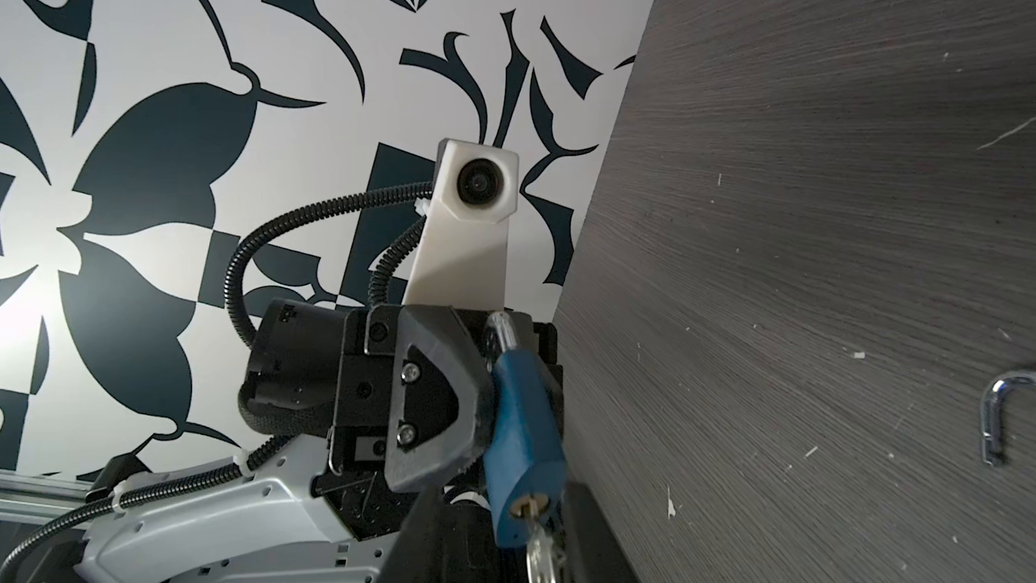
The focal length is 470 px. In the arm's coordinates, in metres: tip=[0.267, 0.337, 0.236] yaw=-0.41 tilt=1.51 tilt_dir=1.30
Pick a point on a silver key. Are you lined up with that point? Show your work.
Silver key: pixel (543, 564)
Spot straight below the gripper: (500, 507)
Error right in the image ≈ 0.020 m
Error up in the image ≈ -0.018 m
Image right, in the arm's axes = (cos(yaw), sin(yaw)) = (cos(-0.41), sin(-0.41)) = (0.917, -0.399)
Image up, in the arm's axes = (-sin(yaw), cos(yaw)) = (0.399, 0.917)
Move = error right × image right + error up × image up = 0.020 × (0.917, -0.399) + (-0.018) × (0.399, 0.917) = (0.011, -0.024) m
New position = tip + move = (0.267, 0.337) + (0.011, -0.024) = (0.278, 0.313) m
Length of the move = √(0.011² + (-0.024)²) = 0.026 m
Lined up (within 0.02 m)? 0.026 ≥ 0.02, so no
